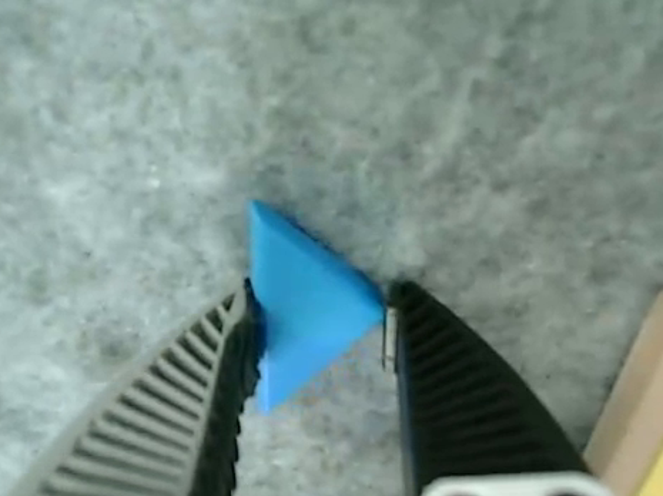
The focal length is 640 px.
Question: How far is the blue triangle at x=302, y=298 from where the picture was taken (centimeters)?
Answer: roughly 11.2 centimeters

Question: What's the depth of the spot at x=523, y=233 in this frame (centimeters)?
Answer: roughly 11.0 centimeters

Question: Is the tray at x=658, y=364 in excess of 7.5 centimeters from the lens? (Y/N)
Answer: Y

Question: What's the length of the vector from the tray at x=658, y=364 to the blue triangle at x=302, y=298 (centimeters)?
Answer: roughly 6.7 centimeters

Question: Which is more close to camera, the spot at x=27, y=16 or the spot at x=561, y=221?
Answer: the spot at x=27, y=16

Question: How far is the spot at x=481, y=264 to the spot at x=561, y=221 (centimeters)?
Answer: roughly 1.5 centimeters

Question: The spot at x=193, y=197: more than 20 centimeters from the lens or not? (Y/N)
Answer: N

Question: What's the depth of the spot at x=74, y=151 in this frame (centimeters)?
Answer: roughly 10.0 centimeters

